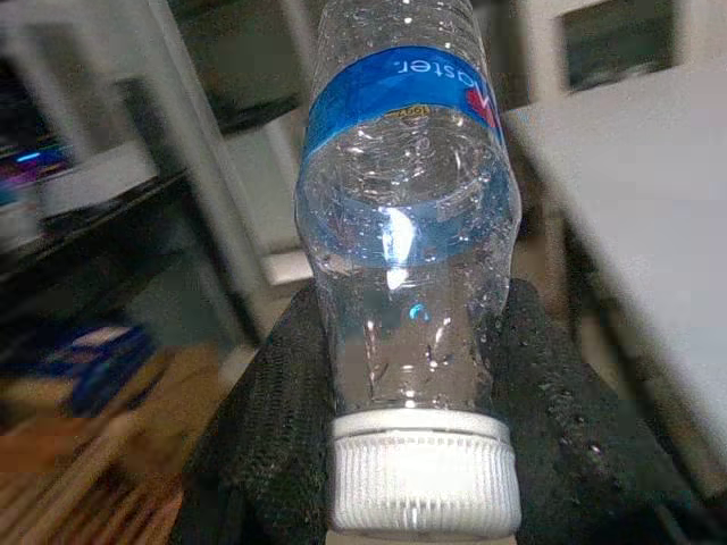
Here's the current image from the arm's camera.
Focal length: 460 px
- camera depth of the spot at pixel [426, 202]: 7.7 cm
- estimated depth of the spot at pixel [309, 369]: 6.8 cm
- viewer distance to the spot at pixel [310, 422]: 6.3 cm
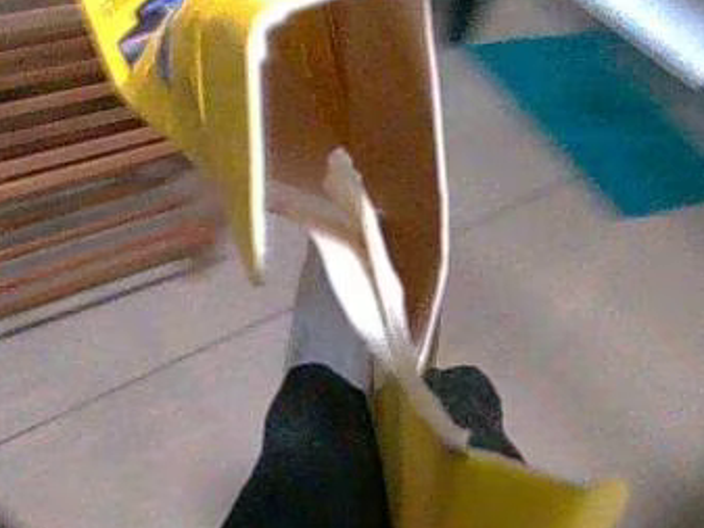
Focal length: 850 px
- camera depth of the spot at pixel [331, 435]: 7.5 cm
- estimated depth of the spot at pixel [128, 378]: 99.9 cm
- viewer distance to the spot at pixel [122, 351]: 102.0 cm
